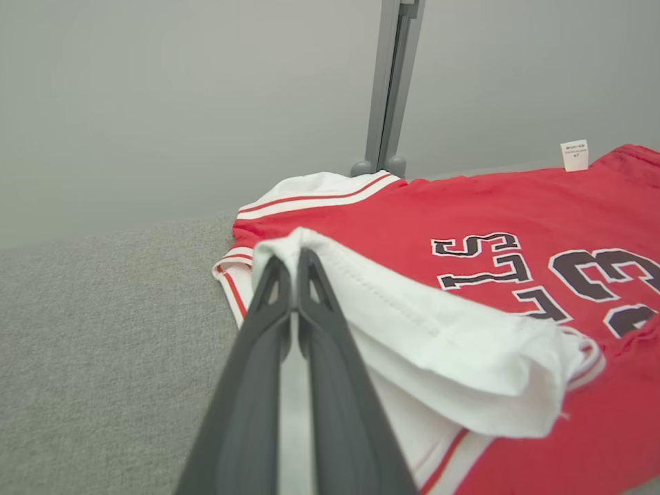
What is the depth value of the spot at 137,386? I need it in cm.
17.2
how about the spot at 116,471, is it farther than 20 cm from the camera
No
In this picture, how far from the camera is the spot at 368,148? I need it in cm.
60.7
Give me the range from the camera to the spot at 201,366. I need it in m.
0.182
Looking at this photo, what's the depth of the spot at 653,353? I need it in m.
0.185
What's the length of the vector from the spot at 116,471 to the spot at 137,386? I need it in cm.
4.1
